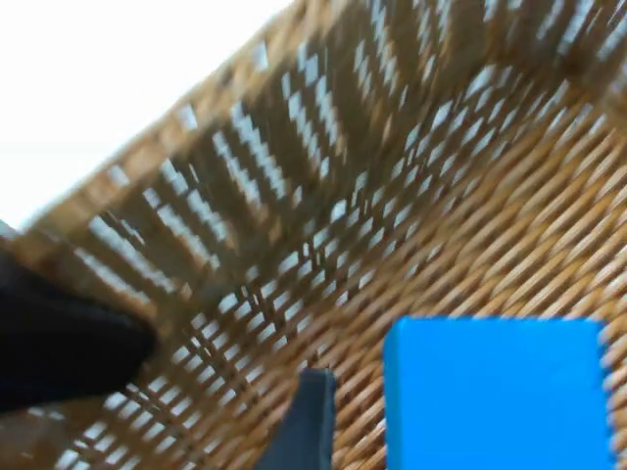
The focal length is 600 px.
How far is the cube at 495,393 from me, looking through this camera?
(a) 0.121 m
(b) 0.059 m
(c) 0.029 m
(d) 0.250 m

a

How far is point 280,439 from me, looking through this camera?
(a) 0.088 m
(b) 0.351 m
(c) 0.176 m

a

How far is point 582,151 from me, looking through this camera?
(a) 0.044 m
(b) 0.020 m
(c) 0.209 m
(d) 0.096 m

c

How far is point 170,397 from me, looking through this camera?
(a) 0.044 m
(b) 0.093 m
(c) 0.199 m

c

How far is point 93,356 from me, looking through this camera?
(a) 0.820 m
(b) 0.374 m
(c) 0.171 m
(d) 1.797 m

c

